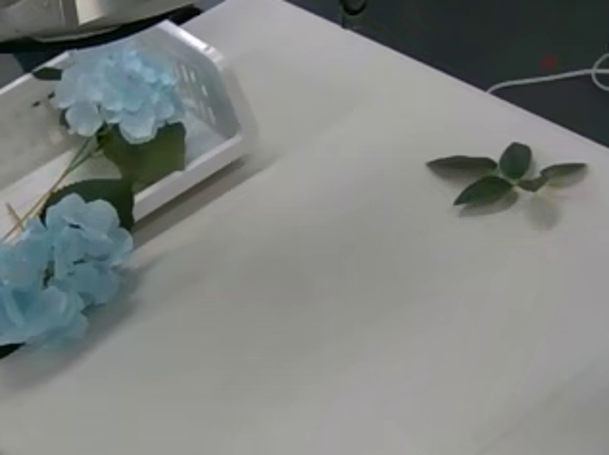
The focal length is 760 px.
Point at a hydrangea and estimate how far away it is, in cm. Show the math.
Position in the image: (139, 93)
Edges: (54, 95), (177, 95)
Size in pixels = 177 - 54 = 123 px
Actual size ~ 12.9 cm
Depth = focal length * actual size / size in pixels = 760 * 12.9 / 123 = 79.7 cm
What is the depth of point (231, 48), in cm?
107.9
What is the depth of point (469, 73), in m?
2.196
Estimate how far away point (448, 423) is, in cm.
55.5
